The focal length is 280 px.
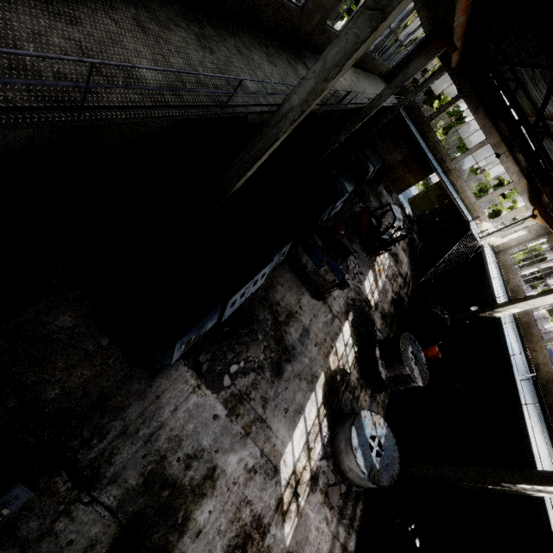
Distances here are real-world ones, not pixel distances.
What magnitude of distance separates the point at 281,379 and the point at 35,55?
27.4 feet

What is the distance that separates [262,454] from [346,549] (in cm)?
383

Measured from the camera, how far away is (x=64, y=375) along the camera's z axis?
17.2 ft

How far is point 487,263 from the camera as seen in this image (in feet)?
64.4

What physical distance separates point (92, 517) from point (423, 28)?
1098 inches

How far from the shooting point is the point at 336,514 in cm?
797

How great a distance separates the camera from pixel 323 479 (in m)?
8.16

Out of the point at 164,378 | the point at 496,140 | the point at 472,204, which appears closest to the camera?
the point at 164,378

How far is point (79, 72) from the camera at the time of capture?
3277mm

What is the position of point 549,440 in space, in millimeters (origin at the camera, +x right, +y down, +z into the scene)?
(10899, 6546, 11055)

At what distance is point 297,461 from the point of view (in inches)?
308

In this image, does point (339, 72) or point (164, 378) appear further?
point (164, 378)

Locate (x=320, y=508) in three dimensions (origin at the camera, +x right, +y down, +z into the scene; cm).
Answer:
(121, 646, 770)

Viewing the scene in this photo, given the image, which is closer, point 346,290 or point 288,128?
point 288,128

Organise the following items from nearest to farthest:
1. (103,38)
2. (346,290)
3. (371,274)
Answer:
(103,38), (346,290), (371,274)

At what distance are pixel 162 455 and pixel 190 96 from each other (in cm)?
687

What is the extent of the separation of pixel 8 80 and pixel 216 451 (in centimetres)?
714

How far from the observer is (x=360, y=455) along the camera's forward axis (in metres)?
8.19

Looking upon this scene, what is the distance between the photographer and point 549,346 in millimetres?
14617

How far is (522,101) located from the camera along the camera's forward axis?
1680 centimetres

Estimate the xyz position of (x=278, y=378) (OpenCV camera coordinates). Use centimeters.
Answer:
(7, 314, 855)

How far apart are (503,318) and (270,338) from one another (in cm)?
1402

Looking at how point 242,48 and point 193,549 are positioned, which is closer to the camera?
point 193,549
